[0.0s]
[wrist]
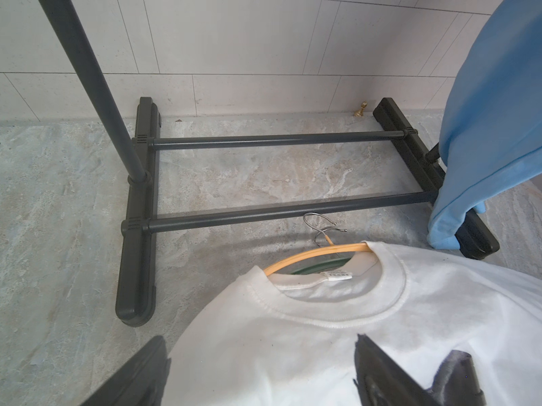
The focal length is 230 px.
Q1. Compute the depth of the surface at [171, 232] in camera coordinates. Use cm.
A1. 33.5 cm

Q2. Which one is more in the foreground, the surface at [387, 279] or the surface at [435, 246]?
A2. the surface at [387, 279]

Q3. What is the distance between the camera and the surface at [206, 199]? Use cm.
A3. 37.4 cm

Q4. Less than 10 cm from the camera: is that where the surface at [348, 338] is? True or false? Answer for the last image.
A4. false

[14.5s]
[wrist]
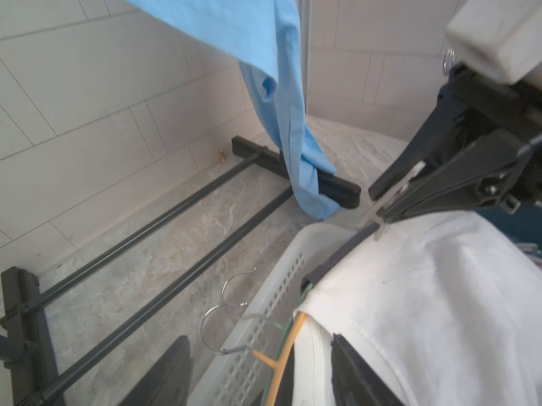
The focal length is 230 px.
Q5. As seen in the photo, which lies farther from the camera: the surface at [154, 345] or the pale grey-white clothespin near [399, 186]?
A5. the surface at [154, 345]

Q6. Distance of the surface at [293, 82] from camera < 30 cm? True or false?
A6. true

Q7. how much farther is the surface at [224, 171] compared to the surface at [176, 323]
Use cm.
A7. 26.4 cm

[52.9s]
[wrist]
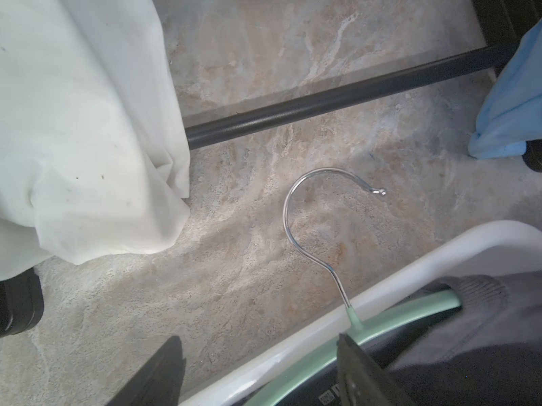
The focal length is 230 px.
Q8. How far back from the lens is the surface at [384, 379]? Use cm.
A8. 6.7 cm

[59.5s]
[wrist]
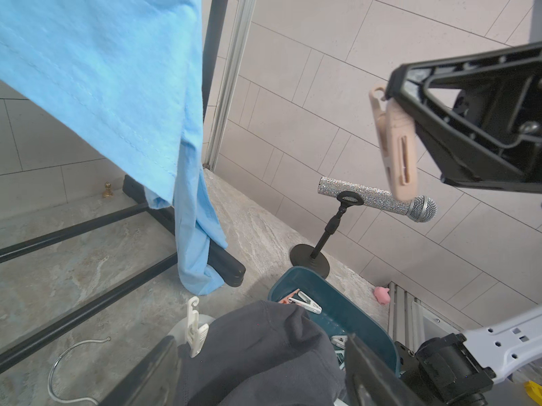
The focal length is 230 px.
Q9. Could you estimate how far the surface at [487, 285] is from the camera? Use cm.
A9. 59.6 cm

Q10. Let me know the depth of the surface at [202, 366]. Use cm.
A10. 23.8 cm

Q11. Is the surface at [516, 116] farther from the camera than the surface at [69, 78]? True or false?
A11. true

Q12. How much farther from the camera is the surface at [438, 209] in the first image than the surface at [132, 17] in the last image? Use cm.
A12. 24.5 cm

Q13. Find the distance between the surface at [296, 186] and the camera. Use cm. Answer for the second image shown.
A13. 39.6 cm

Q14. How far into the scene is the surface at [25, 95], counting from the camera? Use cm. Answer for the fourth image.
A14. 11.0 cm

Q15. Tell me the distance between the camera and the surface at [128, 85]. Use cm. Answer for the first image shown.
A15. 43.2 cm

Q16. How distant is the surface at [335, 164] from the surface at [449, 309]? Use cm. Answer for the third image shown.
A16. 14.9 cm

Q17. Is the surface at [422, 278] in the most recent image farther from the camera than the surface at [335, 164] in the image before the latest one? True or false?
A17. true

